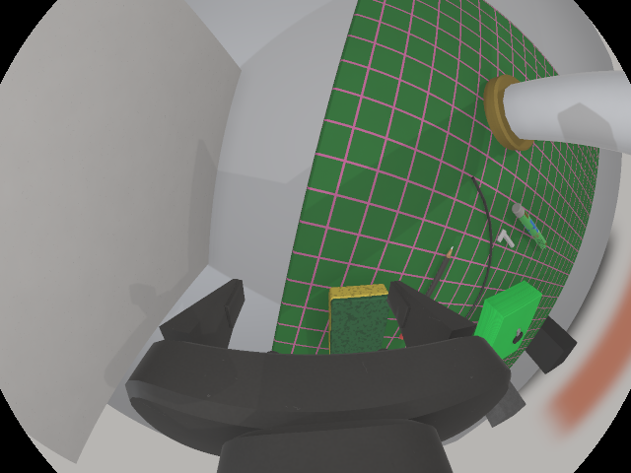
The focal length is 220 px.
In camera coordinates, the sponge at (357, 318) has a depth of 19.7 cm.
Of the spot at (435, 63) and the hex key at (506, 237), the more remote from the camera is the hex key at (506, 237).
The depth of the box at (508, 316) is 19.4 cm.
Of the spot at (110, 204) and the marker at (528, 225), the one farther from the camera is the spot at (110, 204).
Depth-wise, the spot at (245, 331) exceeds the pencil at (437, 276) by 83.8 cm.
The box at (508, 316) lies at a distance from the hex key at (506, 237) of about 10.6 cm.
